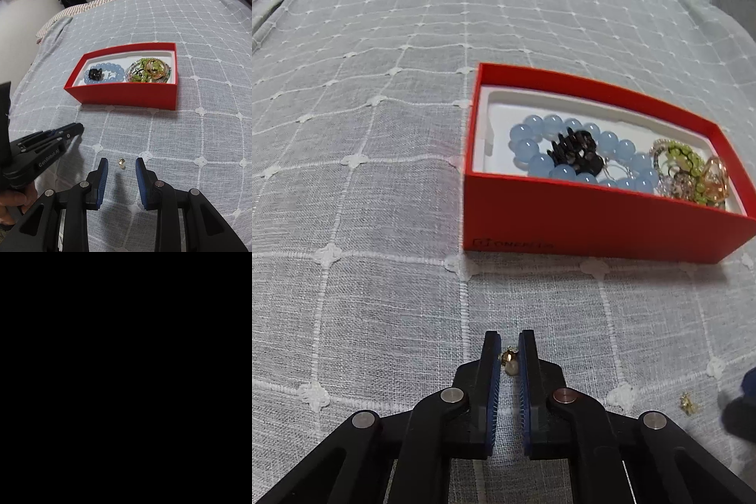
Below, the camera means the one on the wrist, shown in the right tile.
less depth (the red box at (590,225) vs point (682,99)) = red box at (590,225)
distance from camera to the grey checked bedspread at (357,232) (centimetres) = 13.8
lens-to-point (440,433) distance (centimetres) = 6.3
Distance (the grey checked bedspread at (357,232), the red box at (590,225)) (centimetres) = 11.9
